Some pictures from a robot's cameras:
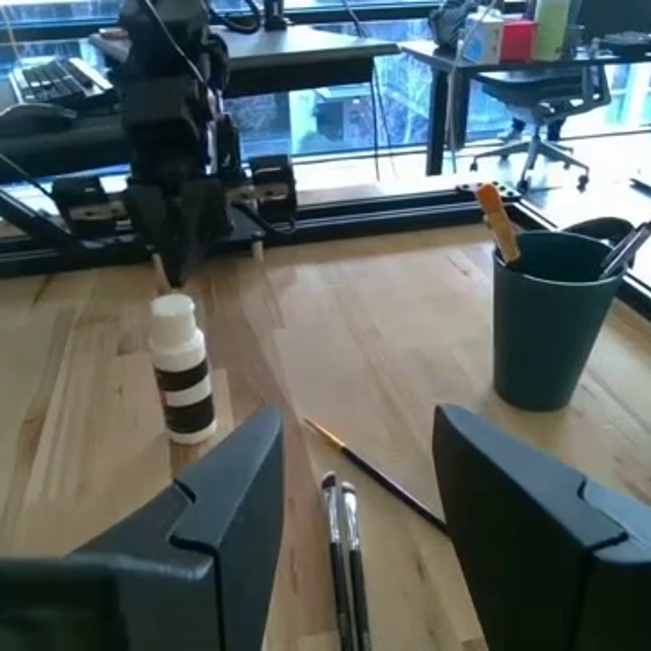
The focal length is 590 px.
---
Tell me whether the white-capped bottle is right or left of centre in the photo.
Left
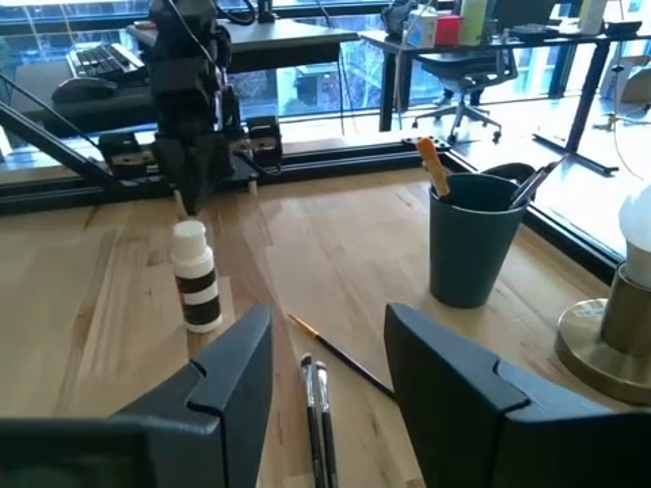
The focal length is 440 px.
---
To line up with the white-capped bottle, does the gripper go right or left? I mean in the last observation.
Left
